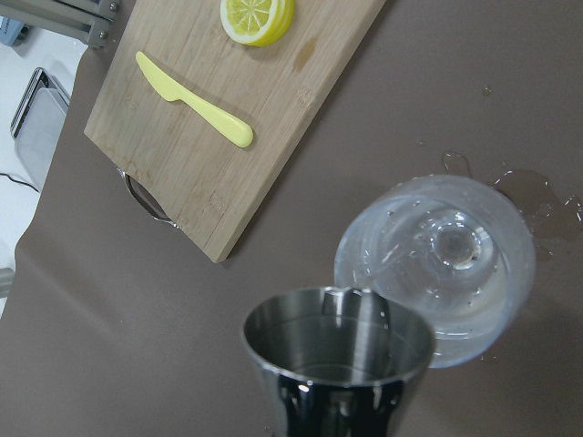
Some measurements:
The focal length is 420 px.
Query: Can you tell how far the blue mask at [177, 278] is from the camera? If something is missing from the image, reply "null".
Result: null
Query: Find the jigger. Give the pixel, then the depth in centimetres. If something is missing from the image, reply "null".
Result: [337, 355], 17.8 centimeters
